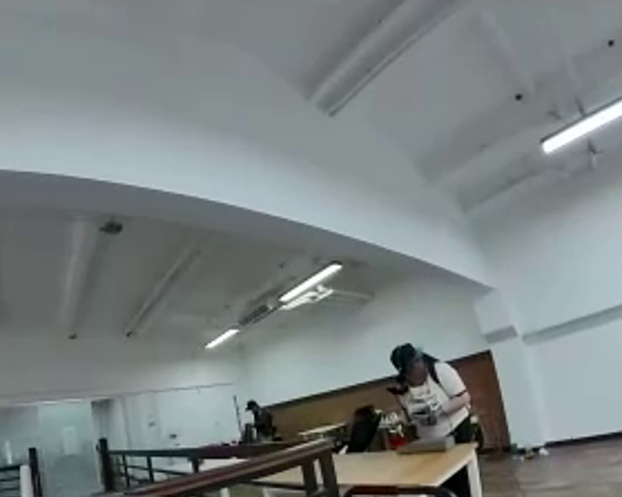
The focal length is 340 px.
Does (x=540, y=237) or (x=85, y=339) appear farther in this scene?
(x=85, y=339)

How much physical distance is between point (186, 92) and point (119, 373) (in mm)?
5680

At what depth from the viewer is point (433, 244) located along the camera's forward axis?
325.3 centimetres

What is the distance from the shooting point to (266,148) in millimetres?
2062

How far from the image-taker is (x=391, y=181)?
319.6cm

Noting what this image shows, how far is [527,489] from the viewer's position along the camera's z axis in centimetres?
242.7

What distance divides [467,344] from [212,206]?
14.145 feet

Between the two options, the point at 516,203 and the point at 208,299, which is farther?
the point at 208,299

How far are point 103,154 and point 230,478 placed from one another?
1.388 metres

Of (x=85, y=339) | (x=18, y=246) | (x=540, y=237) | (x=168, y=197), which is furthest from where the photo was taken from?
(x=85, y=339)

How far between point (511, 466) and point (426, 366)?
245.7cm

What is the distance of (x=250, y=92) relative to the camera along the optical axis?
2.298 metres

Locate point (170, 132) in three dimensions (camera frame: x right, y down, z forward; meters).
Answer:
(-0.649, -0.594, 1.590)

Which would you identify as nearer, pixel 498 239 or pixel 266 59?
pixel 266 59

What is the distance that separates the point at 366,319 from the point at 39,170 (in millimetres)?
5397

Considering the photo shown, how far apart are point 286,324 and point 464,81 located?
17.223 ft

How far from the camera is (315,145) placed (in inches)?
98.42

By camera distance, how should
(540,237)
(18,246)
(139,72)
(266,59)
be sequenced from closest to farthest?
(139,72)
(266,59)
(18,246)
(540,237)

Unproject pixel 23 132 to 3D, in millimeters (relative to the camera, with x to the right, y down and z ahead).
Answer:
(-1058, -541, 1058)

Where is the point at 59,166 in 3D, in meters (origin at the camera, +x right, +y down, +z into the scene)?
(-0.912, -0.376, 1.092)

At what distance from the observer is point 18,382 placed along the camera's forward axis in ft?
13.741

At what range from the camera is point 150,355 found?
590.4cm

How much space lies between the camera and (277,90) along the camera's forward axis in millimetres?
2566
